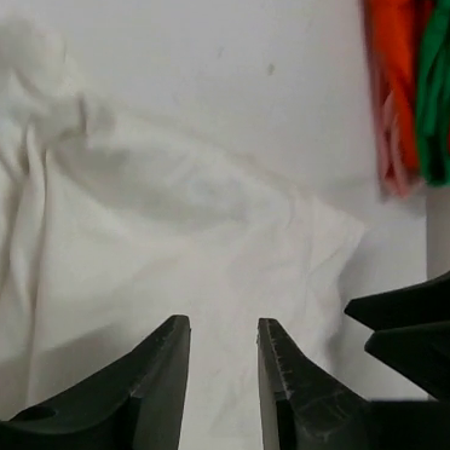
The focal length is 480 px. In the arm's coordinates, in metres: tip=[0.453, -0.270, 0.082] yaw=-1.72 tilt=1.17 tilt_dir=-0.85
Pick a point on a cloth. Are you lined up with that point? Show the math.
Cloth: at (96, 221)
Where the gripper would land, going straight down: (61, 303)
Offset right in the image: about 0.018 m
Offset up in the image: about 0.033 m
Image right, in the arm's axes = (cos(yaw), sin(yaw)) = (cos(-1.72), sin(-1.72)) = (-0.149, -0.989)
Image up, in the arm's axes = (-sin(yaw), cos(yaw)) = (0.989, -0.149)
Move = offset right * image right + offset up * image up = 0.018 * (-0.149, -0.989) + 0.033 * (0.989, -0.149) = (0.030, -0.023) m
New position = tip + move = (0.453, -0.270) + (0.030, -0.023) = (0.483, -0.293) m
Distance to move = sqrt(0.030^2 + (-0.023)^2) = 0.038 m
Lined up (within 0.02 m)? 0.038 >= 0.02, so no
